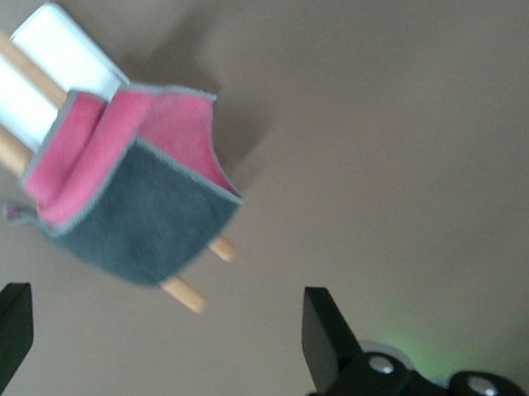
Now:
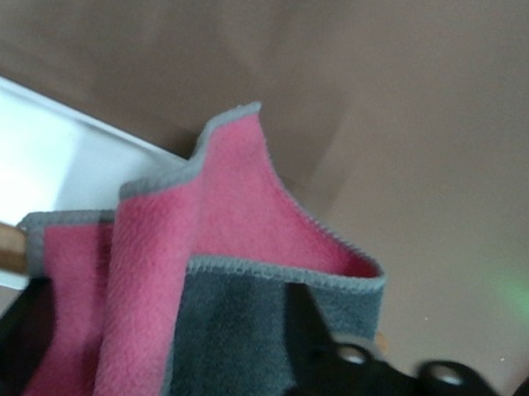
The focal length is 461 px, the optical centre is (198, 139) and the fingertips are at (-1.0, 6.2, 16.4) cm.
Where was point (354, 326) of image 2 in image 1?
[211, 212]
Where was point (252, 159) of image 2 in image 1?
[198, 121]
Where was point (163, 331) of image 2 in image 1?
[117, 153]
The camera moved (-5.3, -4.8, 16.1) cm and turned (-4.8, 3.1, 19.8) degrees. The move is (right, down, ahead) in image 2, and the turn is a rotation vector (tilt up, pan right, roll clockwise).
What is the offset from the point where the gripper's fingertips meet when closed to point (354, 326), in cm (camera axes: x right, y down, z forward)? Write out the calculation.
Match in image 1: (211, 212)
Lens distortion: small
Corrected for the turn = (211, 212) rotated by (4.8, -3.1, -19.8) degrees = (204, 169)
Parallax in y = 169 - 326 = -157 px
Pixels from centre = 169 - 139 = 30 px
Depth = (focal length × move down - pixels from centre × move ahead) / parallax = (461 × (-4.8) - 30 × 16.1) / (-157) = (-2212.8 - 483) / (-157) = -2695.8 / (-157) = 17.2 cm
Right of the camera = (x - centre x) × depth / focal length = (354 - 198) × 17.2 / 461 = 5.8 cm
Down from the camera = (y - centre y) × depth / focal length = (326 - 139) × 17.2 / 461 = 7.0 cm
From the fingertips = (right, down, depth) - fingertips = (5.8, 7.0, 17.2) - (-1.0, 6.2, 16.4) = (6.8, 0.8, 0.8) cm
Between the fingers? no
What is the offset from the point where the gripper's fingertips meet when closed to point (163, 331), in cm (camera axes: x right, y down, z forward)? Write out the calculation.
Match in image 1: (117, 153)
Lens distortion: small
Corrected for the turn = (117, 153) rotated by (4.8, -3.1, -19.8) degrees = (95, 146)
Parallax in y = 146 - 331 = -185 px
Pixels from centre = 146 - 139 = 7 px
Depth = (focal length × move down - pixels from centre × move ahead) / parallax = (461 × (-4.8) - 7 × 16.1) / (-185) = (-2212.8 - 112.7) / (-185) = -2325.5 / (-185) = 12.6 cm
Right of the camera = (x - centre x) × depth / focal length = (163 - 198) × 12.6 / 461 = -1.0 cm
Down from the camera = (y - centre y) × depth / focal length = (331 - 139) × 12.6 / 461 = 5.2 cm
From the fingertips = (right, down, depth) - fingertips = (-1.0, 5.2, 12.6) - (-1.0, 6.2, 16.4) = (0.0, -1.0, -3.8) cm
Between the fingers? maybe
